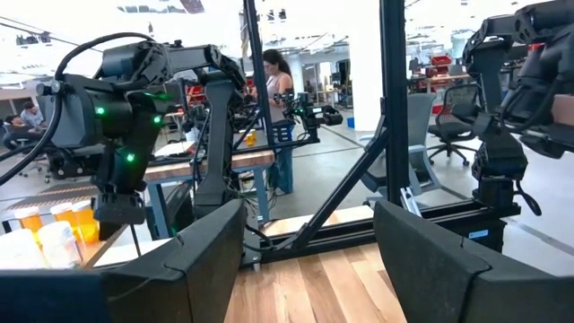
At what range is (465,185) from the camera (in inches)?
113.56

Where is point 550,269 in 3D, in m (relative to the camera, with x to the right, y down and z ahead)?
(1.488, 0.602, 1.639)

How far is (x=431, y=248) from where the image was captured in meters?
0.073

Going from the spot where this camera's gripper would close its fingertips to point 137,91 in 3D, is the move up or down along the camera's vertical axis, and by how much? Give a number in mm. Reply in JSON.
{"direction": "up", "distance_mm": 104}

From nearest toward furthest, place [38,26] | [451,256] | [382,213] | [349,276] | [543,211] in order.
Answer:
[451,256]
[382,213]
[349,276]
[543,211]
[38,26]

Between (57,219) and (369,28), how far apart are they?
16.822ft

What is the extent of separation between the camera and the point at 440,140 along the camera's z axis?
3.680 m

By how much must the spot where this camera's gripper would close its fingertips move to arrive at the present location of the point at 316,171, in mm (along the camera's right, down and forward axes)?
(343, 84, 3669)

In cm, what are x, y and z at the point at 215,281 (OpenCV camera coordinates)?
(-1.8, 3.0, 7.3)

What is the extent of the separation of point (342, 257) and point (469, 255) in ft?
1.768

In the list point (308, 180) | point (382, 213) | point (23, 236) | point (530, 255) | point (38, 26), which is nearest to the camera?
point (382, 213)

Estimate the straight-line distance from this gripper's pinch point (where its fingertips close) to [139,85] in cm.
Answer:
31.6

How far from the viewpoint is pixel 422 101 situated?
219.9 centimetres

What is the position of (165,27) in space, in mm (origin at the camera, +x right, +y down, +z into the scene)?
(-1919, -2122, 4484)

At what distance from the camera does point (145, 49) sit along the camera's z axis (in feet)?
1.133

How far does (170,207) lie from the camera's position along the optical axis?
69.15 inches

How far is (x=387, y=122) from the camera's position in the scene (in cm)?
54.9

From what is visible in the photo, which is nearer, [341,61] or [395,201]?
[395,201]

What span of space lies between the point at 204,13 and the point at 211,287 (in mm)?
5141

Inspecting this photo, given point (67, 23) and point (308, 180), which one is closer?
point (308, 180)

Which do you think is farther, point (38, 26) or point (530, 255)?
point (38, 26)

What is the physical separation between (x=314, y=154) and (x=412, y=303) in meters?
4.514

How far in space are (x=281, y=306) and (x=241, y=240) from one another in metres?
0.418

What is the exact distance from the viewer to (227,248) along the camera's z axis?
0.266 ft

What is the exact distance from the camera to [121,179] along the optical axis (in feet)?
1.226

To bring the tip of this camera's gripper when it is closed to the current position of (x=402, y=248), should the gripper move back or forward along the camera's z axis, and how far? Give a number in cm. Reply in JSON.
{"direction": "back", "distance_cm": 2.4}

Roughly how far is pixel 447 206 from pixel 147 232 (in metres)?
1.894
